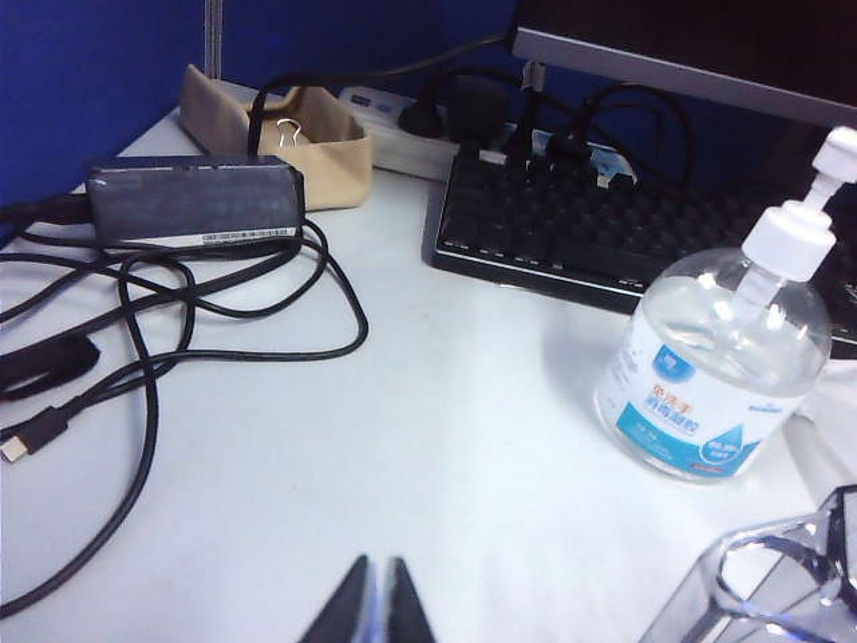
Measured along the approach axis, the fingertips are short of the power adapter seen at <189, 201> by 26 centimetres.
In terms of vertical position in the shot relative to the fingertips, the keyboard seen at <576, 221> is further up.
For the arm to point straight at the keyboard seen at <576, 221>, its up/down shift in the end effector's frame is 6 centimetres down.
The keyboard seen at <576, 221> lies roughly 36 centimetres from the fingertips.
